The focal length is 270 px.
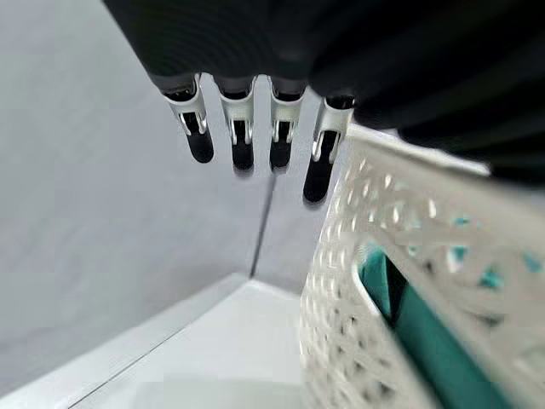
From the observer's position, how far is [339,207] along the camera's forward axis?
218 mm

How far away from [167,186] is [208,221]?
123 mm

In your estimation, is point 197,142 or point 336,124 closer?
point 336,124

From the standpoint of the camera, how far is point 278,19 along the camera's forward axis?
63 mm

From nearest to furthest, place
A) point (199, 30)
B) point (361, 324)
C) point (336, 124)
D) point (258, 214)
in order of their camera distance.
point (199, 30)
point (336, 124)
point (361, 324)
point (258, 214)

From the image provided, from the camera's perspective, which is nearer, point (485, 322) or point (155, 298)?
point (485, 322)

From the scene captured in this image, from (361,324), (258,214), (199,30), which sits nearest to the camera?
(199,30)

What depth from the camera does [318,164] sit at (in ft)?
0.460

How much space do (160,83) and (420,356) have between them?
5.64 inches

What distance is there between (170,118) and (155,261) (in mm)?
307

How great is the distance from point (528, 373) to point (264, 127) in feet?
1.672

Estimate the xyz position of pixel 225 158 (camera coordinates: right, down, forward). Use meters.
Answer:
(-0.106, -0.122, 0.537)

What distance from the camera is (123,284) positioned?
0.590 meters

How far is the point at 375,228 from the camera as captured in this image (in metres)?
0.156

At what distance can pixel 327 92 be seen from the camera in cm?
8.4

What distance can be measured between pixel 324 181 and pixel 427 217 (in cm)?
5.5

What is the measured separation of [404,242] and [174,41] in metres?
0.119

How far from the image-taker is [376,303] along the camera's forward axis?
0.139 meters

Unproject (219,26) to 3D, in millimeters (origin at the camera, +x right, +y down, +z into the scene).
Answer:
(-14, -46, 64)

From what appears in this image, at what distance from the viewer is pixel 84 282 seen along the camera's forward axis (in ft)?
2.022

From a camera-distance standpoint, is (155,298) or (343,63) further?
(155,298)

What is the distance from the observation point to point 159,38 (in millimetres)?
69

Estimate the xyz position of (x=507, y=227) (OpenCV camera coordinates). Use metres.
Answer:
(0.073, 0.003, 0.085)
